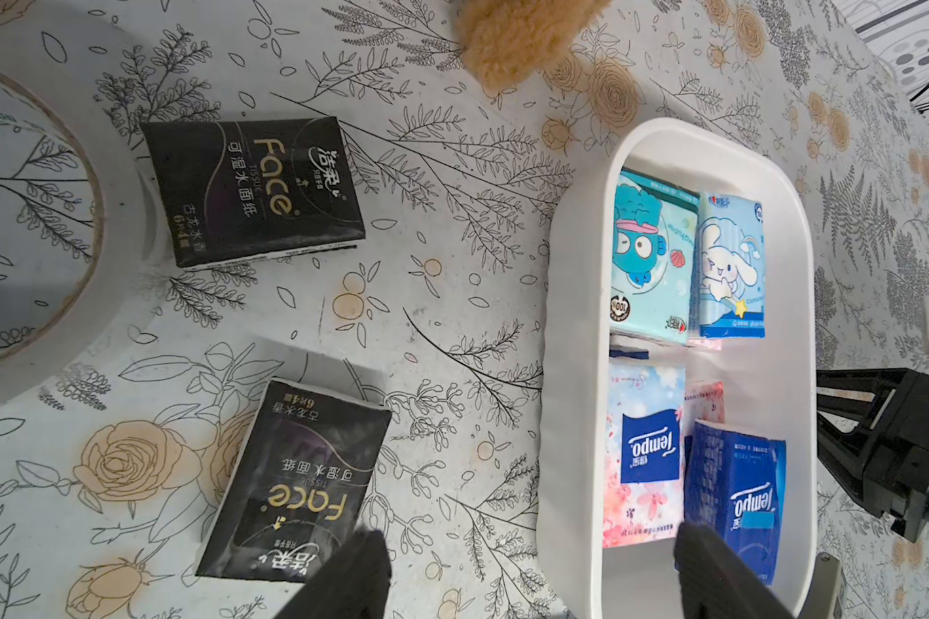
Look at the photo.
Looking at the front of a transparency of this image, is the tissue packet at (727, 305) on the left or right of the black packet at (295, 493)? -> right
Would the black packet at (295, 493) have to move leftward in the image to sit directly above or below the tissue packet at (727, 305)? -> no
